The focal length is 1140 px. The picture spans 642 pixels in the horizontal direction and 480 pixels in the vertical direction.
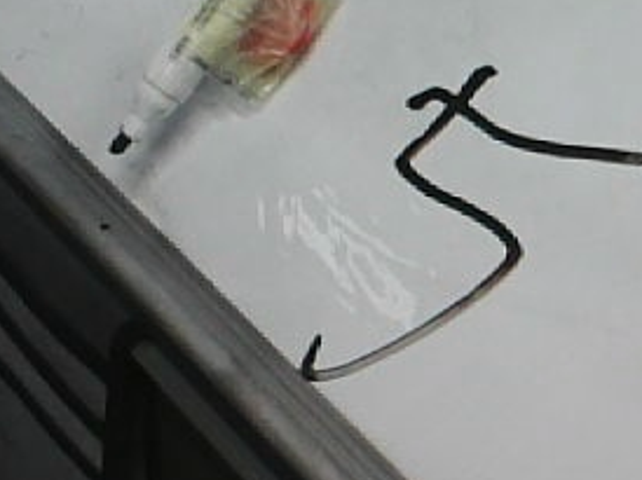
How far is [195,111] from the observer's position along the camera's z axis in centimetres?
37.8

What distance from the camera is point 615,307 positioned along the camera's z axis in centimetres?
28.8

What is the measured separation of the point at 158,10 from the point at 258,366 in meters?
0.14

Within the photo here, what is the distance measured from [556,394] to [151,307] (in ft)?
0.44

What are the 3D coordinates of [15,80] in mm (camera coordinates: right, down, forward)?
(-108, -56, 425)

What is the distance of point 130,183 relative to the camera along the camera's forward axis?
1.258ft

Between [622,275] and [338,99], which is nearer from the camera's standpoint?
[622,275]

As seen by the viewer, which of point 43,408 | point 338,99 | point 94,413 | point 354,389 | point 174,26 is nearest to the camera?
point 354,389

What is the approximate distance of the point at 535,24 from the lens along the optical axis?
0.32 metres

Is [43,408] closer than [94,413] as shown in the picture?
No

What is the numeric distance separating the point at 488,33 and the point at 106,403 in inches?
11.40

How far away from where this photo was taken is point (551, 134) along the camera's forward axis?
0.31 metres

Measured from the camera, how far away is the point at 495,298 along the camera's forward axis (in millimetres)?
306

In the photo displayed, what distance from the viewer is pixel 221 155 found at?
367mm

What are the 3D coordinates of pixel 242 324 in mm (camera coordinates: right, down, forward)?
(-23, 25, 345)

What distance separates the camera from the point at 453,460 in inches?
11.94

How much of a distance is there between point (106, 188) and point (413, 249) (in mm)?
117

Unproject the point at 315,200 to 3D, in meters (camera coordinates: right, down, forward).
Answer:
(-0.002, -0.012, 0.345)

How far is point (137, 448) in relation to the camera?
56.0cm

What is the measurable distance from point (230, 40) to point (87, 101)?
7.1 centimetres

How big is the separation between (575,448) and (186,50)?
0.17 meters

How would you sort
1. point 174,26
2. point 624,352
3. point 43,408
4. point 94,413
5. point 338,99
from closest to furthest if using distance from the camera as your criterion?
point 624,352, point 338,99, point 174,26, point 94,413, point 43,408

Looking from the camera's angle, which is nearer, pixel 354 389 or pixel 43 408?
pixel 354 389
